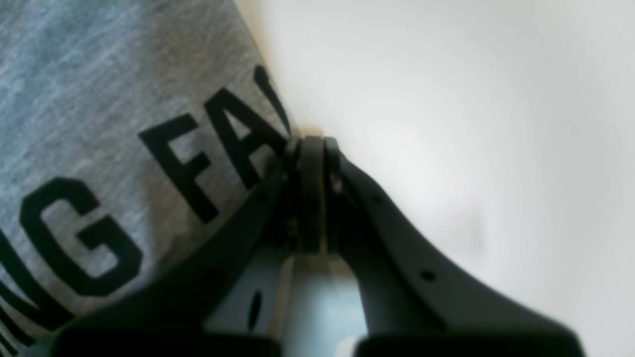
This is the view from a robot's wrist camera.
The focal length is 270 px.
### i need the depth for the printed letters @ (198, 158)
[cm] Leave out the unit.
11.1

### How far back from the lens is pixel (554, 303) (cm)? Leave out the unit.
11.0

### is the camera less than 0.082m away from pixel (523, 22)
No.

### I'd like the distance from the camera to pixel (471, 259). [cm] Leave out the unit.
11.1

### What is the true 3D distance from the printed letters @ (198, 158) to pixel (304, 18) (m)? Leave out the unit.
0.071

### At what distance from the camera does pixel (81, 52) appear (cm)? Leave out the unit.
10.9

